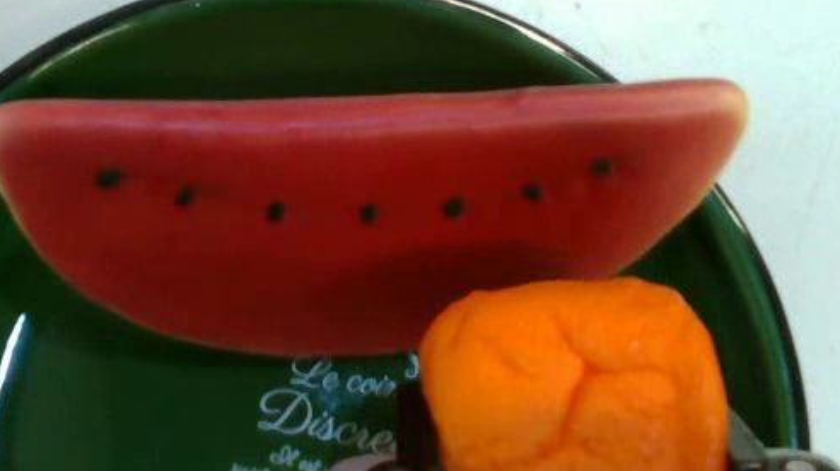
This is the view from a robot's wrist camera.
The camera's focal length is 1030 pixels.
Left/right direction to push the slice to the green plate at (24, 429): left.
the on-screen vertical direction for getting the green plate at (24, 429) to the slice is up
